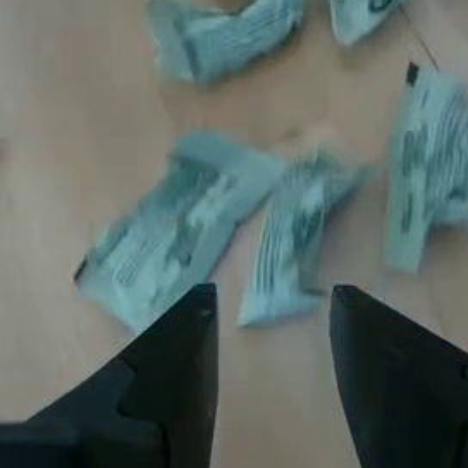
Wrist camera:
The packet located at (153,257) — how wide is it in reality, in inches? Roughly is fine. Reply in plain English.
That'd be about 1 inch.
Give me the longest visible dimension of the packet located at (153,257). (in inches) Roughly is fine. Reply in plain English.
Estimated 2 inches.
Camera distance of the packet located at (153,257), in inches? Roughly is fine. Reply in plain English.
6 inches from the camera.
